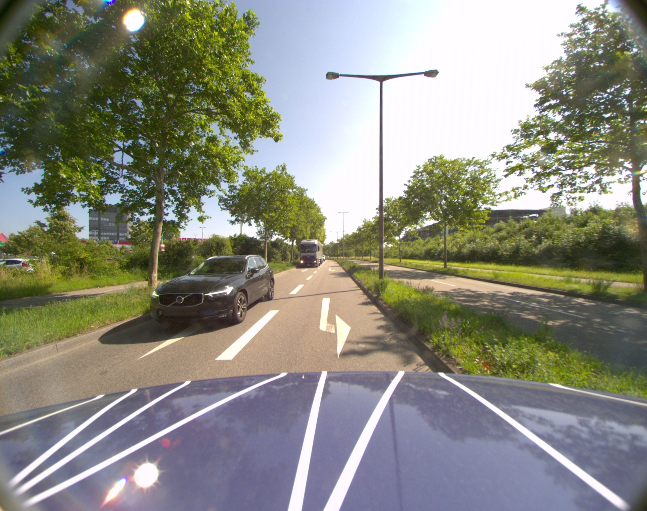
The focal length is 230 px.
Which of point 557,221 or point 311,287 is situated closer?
point 311,287

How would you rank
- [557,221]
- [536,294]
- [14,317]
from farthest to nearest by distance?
[557,221] → [536,294] → [14,317]

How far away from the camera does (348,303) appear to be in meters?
8.01

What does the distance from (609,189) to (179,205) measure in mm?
20294

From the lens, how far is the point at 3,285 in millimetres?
9452

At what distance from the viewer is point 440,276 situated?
1806cm

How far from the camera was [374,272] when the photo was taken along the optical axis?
44.7ft

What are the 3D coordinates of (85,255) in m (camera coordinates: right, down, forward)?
(-13.81, 0.01, 13.28)

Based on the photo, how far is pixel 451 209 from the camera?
20.3 metres

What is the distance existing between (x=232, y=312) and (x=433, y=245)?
55923mm

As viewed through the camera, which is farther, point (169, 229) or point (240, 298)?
point (169, 229)

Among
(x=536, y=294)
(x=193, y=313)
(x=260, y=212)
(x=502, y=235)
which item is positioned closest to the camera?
(x=193, y=313)

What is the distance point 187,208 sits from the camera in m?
10.3

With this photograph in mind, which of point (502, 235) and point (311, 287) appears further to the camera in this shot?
point (502, 235)

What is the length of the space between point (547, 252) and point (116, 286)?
3621cm

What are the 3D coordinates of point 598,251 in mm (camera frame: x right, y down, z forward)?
(22273, -306, 18346)

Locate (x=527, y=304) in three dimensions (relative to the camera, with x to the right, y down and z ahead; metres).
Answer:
(7.16, 1.72, 7.94)

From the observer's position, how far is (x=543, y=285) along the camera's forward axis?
11.2m

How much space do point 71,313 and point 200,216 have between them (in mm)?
6950

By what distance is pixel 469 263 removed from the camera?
1308 inches

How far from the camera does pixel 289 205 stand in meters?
21.1

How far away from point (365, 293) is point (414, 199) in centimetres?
1584

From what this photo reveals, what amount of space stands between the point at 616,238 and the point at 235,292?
28.5 metres
